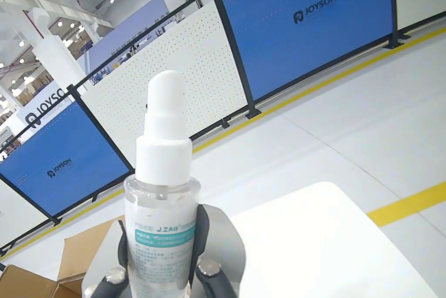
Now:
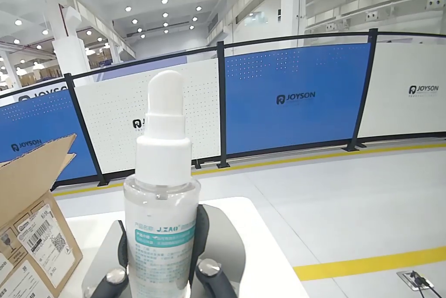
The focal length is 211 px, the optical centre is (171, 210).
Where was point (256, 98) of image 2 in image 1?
[270, 25]
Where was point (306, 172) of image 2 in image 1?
[352, 92]
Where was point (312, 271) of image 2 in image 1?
[392, 211]
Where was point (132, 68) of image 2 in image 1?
[127, 50]
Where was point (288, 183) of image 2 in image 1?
[335, 112]
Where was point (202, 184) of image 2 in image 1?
[239, 145]
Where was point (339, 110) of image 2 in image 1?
[368, 4]
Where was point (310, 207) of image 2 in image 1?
[370, 135]
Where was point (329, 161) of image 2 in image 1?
[374, 69]
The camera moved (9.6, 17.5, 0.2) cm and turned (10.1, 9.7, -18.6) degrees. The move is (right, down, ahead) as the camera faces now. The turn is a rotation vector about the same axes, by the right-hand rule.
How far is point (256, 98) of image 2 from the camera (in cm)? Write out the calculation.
In image 1: (270, 25)
Lens distortion: too large to triangulate
Depth ≈ 216.7 cm
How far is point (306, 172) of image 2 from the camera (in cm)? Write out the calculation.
In image 1: (352, 92)
Lens distortion: too large to triangulate
Depth ≈ 198.4 cm
